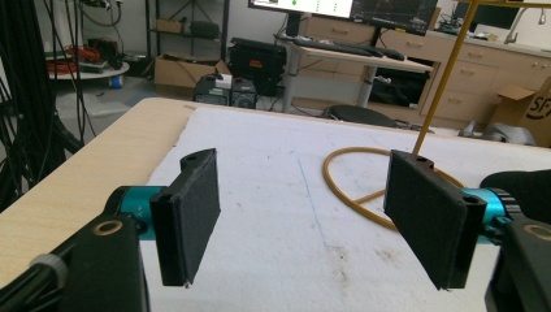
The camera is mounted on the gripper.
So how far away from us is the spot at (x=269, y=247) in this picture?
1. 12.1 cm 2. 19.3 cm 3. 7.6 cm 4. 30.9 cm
2
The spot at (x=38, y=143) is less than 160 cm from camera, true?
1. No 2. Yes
2
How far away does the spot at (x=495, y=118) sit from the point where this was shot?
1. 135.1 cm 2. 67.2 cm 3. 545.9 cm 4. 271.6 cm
4
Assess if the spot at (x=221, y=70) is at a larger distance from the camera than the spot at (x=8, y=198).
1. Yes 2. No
1
